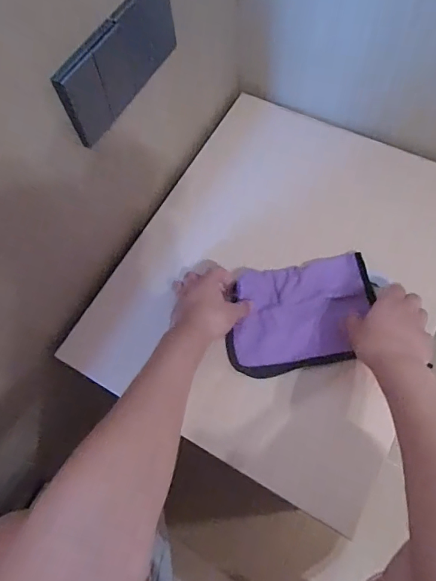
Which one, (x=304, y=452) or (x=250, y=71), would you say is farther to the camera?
(x=250, y=71)

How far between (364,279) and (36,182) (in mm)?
394

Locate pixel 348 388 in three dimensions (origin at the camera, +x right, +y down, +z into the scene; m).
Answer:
(0.154, 0.114, 0.518)

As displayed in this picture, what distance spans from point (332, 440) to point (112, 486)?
0.317 m

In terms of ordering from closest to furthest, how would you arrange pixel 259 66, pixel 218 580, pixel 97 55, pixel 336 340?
1. pixel 97 55
2. pixel 336 340
3. pixel 259 66
4. pixel 218 580

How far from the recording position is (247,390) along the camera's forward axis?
0.523 meters

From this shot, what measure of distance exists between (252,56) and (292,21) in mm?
71

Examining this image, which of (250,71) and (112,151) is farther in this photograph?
(250,71)

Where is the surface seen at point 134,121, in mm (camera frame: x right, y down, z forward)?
(-102, -207, 529)

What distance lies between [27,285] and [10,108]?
19.1 cm

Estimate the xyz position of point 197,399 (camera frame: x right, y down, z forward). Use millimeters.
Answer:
(-24, 128, 516)

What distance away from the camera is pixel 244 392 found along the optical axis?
1.713 ft

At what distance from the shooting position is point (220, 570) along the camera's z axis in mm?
886

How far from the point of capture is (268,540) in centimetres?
91.0

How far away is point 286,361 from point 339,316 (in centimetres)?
8.6

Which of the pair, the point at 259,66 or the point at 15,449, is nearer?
the point at 15,449

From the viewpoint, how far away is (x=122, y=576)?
0.233 m

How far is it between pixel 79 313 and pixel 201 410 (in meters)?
0.205

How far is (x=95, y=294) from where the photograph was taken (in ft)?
1.921

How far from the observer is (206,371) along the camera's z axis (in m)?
0.526

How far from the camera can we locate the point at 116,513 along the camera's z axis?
0.247m

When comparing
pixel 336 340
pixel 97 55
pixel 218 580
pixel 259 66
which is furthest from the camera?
pixel 218 580

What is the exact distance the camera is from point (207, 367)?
528mm
